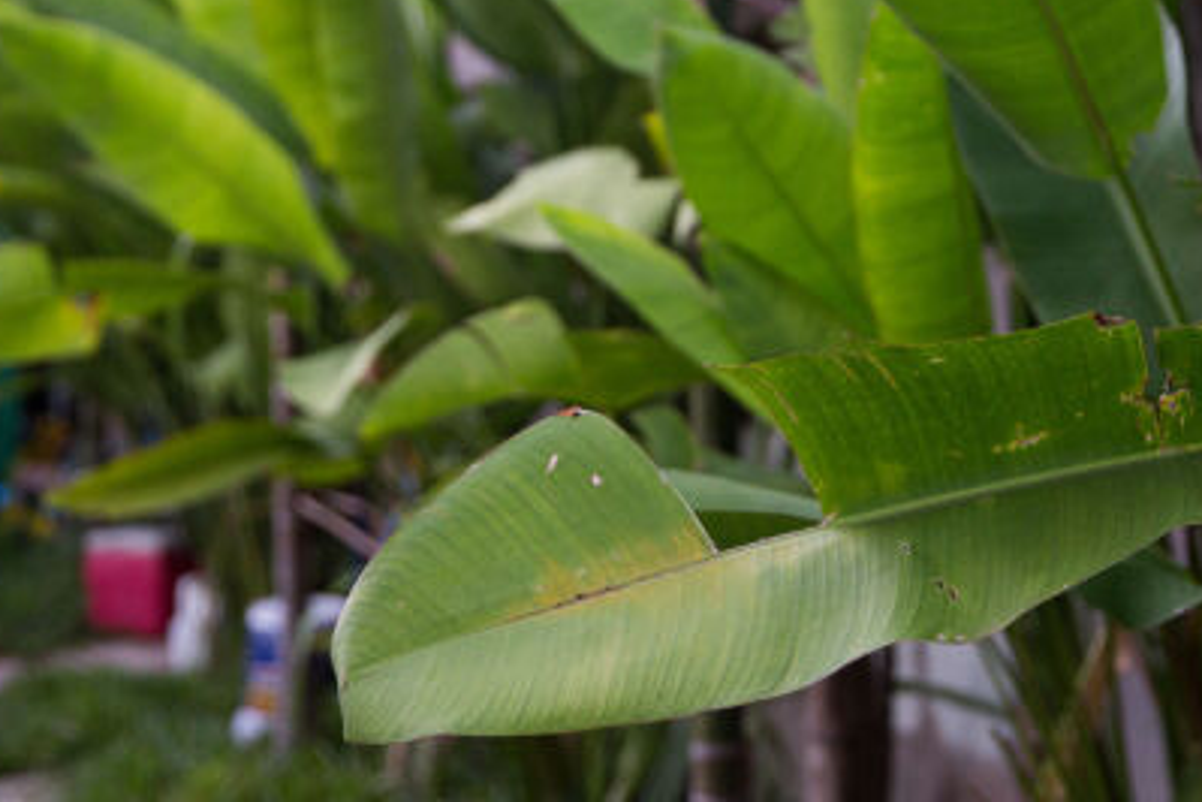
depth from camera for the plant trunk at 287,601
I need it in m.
3.04

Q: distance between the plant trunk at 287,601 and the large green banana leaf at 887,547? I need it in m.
1.99

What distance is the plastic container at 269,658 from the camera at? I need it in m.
3.34

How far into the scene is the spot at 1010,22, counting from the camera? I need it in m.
1.40

